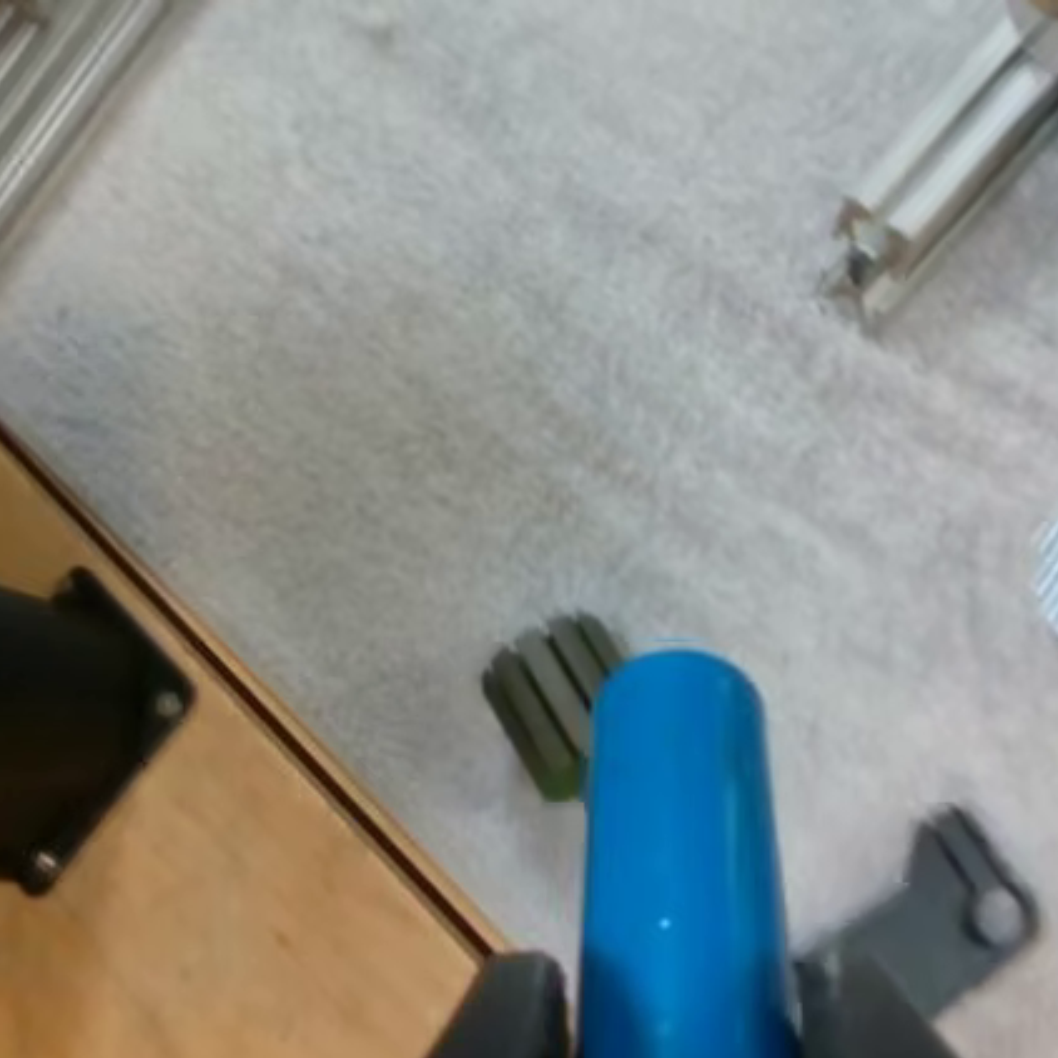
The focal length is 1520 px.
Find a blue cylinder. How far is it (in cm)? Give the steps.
Pixel: (688, 989)
Edge pixels: (582, 937), (782, 924)
Span in pixels = √((782 - 582)² + (937 - 924)²) = 200 px
Physical span ≈ 1.5 cm
Depth = focal length · physical span / span in pixels = 1520 · 1.5 / 200 = 11.4 cm
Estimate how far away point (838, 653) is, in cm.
42.7
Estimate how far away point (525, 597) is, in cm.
47.5
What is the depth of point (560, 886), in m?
0.449
